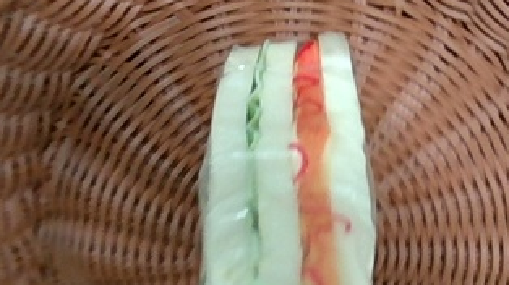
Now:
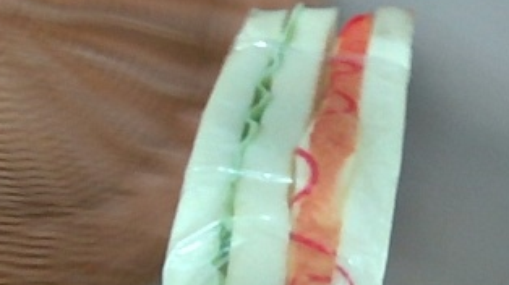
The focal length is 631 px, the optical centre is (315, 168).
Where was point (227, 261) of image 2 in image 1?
moved
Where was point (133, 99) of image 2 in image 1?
out of view
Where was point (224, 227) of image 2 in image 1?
moved
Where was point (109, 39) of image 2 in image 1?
out of view
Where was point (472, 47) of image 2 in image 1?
out of view
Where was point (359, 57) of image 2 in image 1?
moved
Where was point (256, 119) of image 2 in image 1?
moved
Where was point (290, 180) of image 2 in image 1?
moved
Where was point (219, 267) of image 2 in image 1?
moved
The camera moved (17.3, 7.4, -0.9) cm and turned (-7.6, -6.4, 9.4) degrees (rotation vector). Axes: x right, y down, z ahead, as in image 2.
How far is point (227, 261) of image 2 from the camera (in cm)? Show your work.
In image 1: it moved, so can't triangulate
Depth by eye ≈ 12.6 cm
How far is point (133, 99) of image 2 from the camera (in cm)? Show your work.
In image 1: out of view, so can't triangulate
Depth by eye ≈ 28.7 cm
